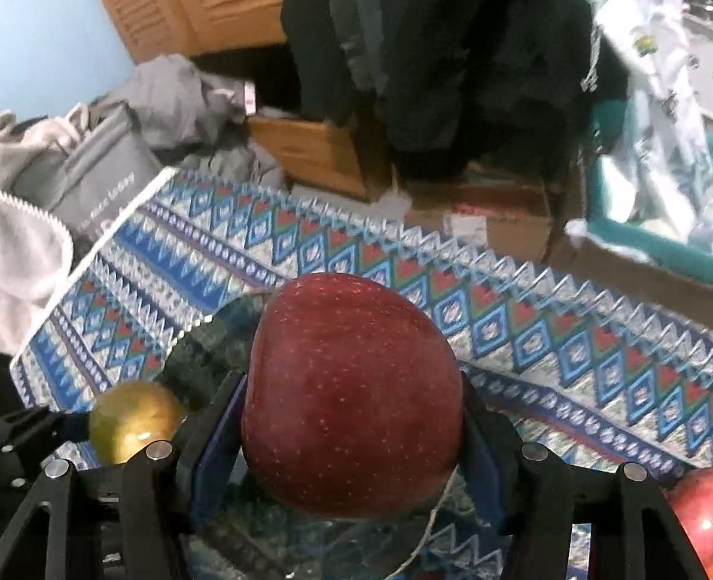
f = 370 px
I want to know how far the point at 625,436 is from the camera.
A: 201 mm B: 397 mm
A
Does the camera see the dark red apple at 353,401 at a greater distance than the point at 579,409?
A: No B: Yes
A
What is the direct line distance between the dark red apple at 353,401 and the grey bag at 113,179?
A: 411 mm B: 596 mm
B
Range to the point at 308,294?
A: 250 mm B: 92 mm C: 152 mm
B
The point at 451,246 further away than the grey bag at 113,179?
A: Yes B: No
B
